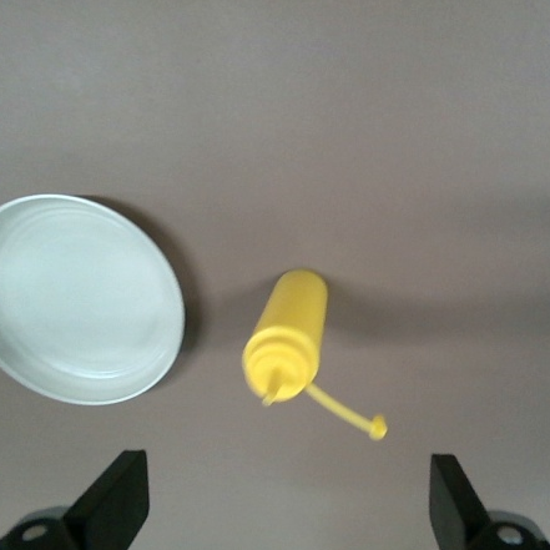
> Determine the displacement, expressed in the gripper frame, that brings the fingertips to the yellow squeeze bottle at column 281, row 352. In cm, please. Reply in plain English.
1.4 cm left, 0.6 cm up and 13.3 cm forward in the hand's frame.
